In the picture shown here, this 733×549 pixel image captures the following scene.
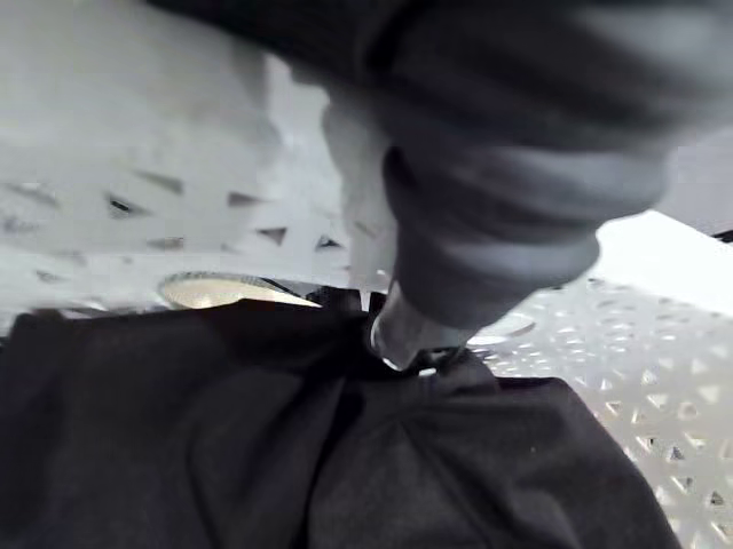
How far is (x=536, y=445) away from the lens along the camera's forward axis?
4.02 inches

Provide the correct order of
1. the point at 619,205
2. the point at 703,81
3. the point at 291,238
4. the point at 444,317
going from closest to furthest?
the point at 703,81 → the point at 619,205 → the point at 444,317 → the point at 291,238

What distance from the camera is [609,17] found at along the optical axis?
2.9 cm

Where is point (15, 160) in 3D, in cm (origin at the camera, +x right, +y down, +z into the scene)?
(-8.6, -3.0, 8.2)

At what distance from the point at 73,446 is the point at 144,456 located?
2.0cm

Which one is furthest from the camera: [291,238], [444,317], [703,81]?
[291,238]

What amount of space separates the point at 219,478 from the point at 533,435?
0.092m

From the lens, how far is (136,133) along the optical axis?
0.082 meters

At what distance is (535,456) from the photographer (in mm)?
101

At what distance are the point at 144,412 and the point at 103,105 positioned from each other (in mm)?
83

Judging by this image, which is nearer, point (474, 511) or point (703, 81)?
point (703, 81)

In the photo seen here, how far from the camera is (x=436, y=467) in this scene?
4.11 inches

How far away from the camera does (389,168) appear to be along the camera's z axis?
0.071 metres

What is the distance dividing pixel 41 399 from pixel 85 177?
6.7 centimetres

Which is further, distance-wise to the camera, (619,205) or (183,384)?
(183,384)

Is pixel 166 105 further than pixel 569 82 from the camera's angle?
Yes

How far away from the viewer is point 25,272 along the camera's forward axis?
112 mm

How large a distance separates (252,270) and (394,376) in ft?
0.184

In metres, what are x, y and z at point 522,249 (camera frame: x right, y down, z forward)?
(0.033, -0.008, 0.077)

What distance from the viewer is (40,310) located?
125 mm

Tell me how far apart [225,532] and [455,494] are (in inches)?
2.53

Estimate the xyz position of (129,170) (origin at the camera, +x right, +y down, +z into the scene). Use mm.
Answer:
(-64, -30, 91)

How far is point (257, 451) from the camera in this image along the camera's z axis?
0.336ft
